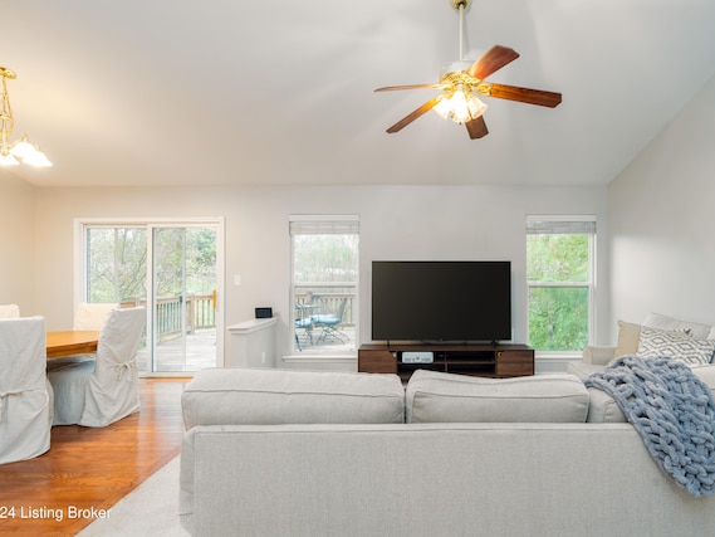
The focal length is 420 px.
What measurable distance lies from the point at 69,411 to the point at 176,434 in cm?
97

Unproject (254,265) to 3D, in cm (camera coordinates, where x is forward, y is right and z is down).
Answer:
(503, -122, -3)

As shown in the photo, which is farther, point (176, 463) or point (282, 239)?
point (282, 239)

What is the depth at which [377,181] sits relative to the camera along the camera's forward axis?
485cm

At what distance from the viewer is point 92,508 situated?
2248 millimetres

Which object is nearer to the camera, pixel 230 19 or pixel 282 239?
pixel 230 19

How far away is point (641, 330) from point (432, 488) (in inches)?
110

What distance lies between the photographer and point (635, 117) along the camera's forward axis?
3.70m

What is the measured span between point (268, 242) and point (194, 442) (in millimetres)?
3857

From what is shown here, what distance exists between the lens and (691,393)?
1.25m

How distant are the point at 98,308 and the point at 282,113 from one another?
260 cm

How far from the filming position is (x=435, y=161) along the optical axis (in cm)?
442

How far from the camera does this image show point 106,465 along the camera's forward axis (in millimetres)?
2743

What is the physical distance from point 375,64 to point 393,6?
0.51 m

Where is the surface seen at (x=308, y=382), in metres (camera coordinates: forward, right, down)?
(1.41, -0.16, 0.38)

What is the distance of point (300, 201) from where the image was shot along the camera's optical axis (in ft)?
16.4

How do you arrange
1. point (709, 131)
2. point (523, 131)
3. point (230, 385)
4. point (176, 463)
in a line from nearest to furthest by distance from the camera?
point (230, 385) → point (176, 463) → point (709, 131) → point (523, 131)

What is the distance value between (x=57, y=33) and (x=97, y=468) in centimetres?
299

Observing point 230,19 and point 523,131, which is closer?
point 230,19

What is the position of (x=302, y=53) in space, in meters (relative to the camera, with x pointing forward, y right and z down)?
(3.12, -0.41, -1.60)

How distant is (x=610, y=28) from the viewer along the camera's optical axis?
9.42 feet

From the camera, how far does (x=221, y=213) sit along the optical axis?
5057 mm

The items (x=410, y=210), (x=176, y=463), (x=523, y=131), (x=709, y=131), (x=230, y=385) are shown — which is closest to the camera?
(x=230, y=385)
